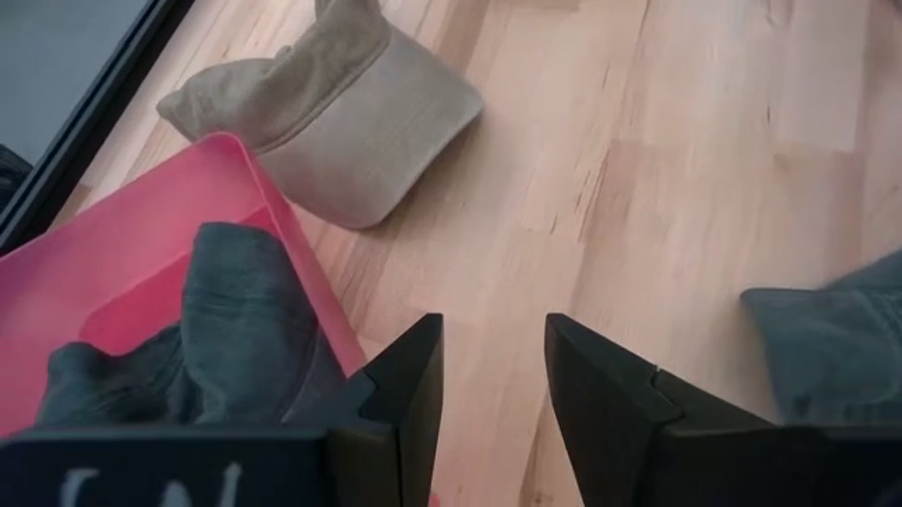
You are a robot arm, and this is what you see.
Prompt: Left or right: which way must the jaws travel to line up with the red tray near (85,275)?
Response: left

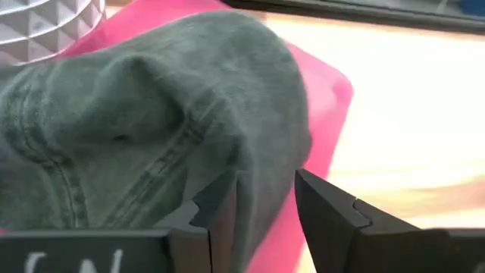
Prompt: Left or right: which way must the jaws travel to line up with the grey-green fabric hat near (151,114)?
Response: left

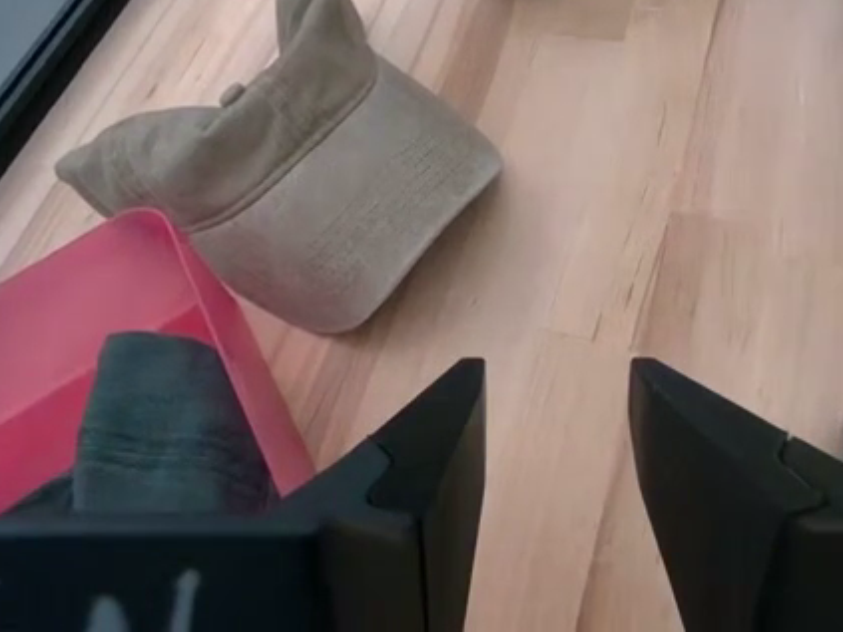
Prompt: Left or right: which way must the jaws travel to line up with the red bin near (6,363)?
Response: left

